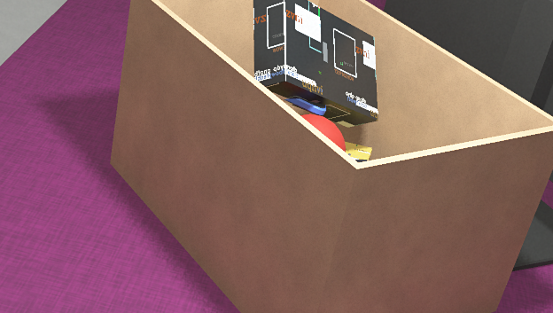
Along the camera's viewing axis, the box at (315,58) is 95.4 centimeters out.
From where the picture was taken, the surface at (397,268) is about 84.2 centimeters away.
The surface at (533,243) is at a depth of 110.7 centimeters.
The surface at (72,190) lies at roughly 102.9 centimeters from the camera.
The surface at (478,278) is at a depth of 93.5 centimeters.
From the lens, the surface at (321,87) is about 95.4 centimeters away.
In this image, the depth of the surface at (542,130) is roughly 86.8 centimeters.
The direct distance between the surface at (321,87) and the surface at (533,243) works out to 34.1 centimeters.
